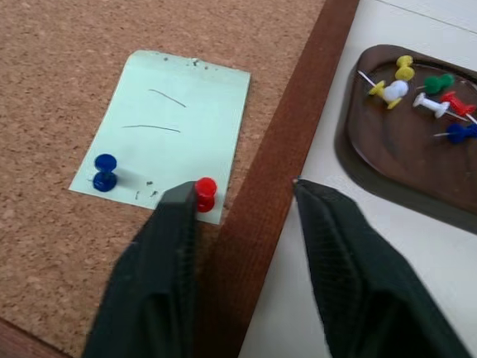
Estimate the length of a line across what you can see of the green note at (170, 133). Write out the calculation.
Real span ≈ 5.0 cm
Edges: (104, 118), (235, 148)
Span in pixels = √((235 − 104)² + (148 − 118)²) = 134 px
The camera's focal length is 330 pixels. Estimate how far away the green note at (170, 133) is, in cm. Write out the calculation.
Distance = focal length × real span ÷ span in pixels = 330 × 5.0 ÷ 134 = 12.3 cm
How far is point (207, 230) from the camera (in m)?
0.102
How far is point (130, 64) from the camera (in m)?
0.137
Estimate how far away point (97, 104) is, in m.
0.124
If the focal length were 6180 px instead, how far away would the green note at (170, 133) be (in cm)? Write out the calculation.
Distance = focal length × real span ÷ span in pixels = 6180 × 5.0 ÷ 134 = 230.6 cm
